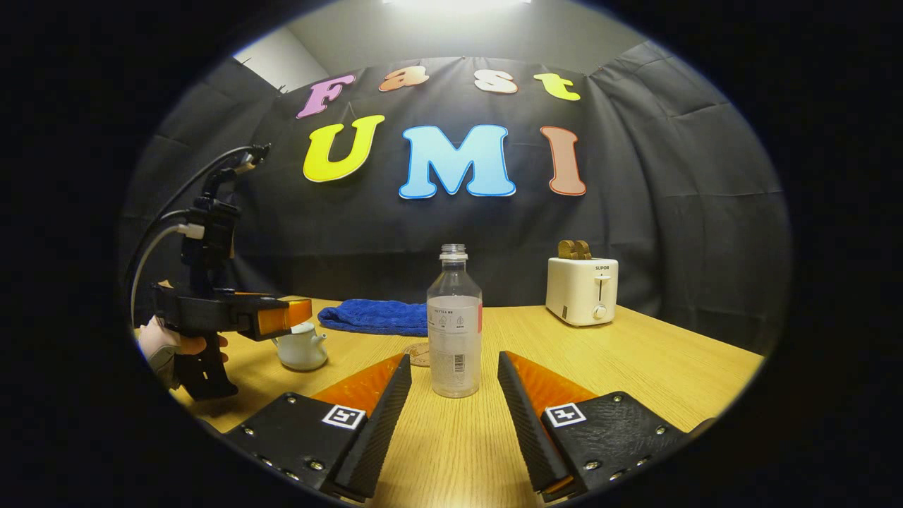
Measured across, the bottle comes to 2 inches.
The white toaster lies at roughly 16 inches from the camera.
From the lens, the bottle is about 8 inches away.
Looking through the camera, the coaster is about 14 inches away.
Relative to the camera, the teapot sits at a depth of 9 inches.
